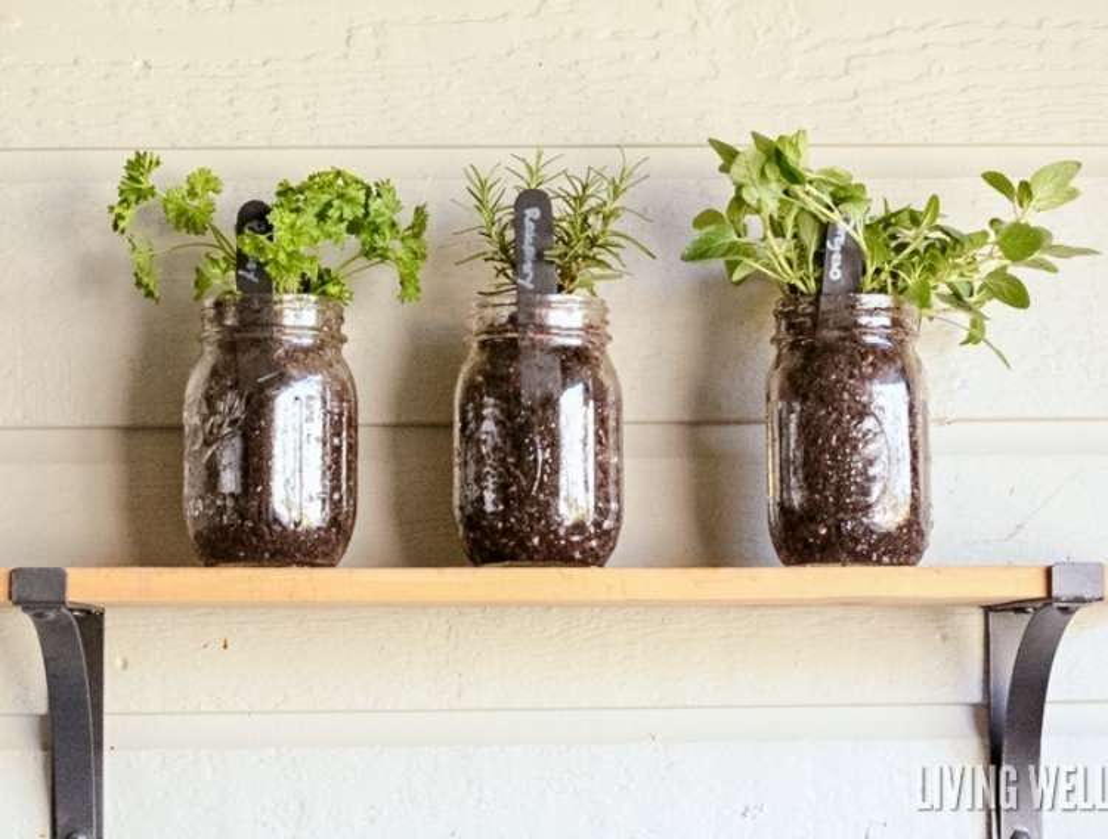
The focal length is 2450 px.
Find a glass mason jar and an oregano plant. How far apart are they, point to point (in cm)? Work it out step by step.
Glass mason jar: pixel (271, 433), depth: about 115.8 cm
Oregano plant: pixel (884, 235), depth: about 119.6 cm
Gap in the image plane: about 31.1 cm
Depth gap = 119.6 - 115.8 = 3.8 cm
Distance = sqrt(gap in the image plane^2 + depth gap^2) = sqrt(31.1^2 + 3.8^2) = 31.3 cm
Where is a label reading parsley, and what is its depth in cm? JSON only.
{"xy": [245, 263], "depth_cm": 118.4}
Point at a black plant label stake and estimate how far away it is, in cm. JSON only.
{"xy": [535, 291], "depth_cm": 117.8}
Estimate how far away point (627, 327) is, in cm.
127.0
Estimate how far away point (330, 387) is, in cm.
118.2
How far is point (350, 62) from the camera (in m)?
1.277
